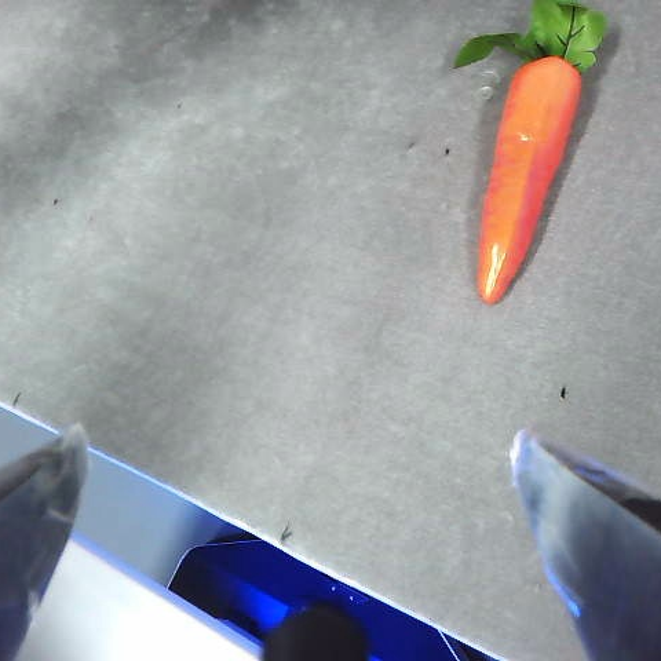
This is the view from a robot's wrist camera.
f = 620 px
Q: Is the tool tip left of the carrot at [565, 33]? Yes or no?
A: Yes
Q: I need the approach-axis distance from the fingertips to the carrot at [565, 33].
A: Around 27.1 cm
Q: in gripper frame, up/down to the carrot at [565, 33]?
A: 10.0 cm up
